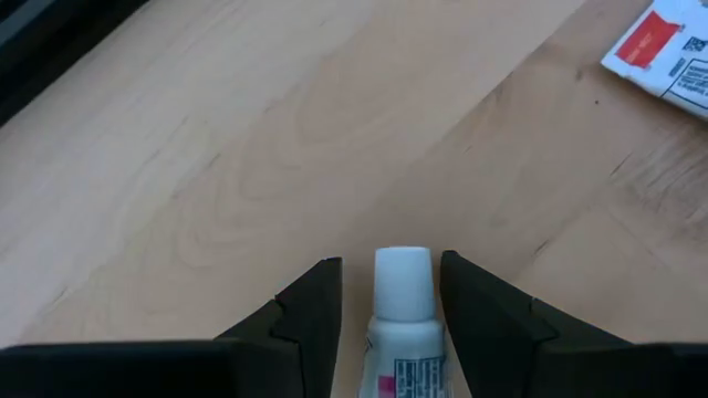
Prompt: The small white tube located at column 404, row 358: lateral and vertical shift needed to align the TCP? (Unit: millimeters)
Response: 2 right, then 12 down

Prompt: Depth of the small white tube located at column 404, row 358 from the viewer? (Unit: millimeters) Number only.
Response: 89

